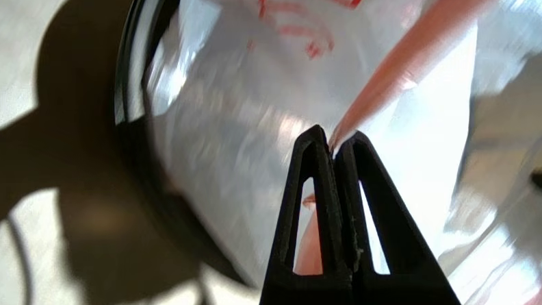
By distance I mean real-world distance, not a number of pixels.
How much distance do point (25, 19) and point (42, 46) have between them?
0.088ft

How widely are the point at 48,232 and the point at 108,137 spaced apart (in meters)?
0.110

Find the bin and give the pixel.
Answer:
[130, 114]

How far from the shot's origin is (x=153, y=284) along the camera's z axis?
1.634ft

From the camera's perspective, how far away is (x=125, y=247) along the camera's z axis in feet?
1.585

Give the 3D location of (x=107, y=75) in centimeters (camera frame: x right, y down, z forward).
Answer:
(-16.8, -7.9, 47.1)

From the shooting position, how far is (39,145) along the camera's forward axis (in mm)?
445

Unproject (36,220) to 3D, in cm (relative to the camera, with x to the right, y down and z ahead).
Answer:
(-22.8, 6.6, 44.5)

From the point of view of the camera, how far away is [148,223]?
49.3 centimetres

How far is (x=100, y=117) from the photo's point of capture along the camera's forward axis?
47.0cm

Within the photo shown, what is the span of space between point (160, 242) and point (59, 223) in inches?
4.09

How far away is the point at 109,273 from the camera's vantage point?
0.475 metres

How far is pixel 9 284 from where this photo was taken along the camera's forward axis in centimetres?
43.5

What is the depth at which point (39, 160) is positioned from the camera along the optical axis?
1.462 feet
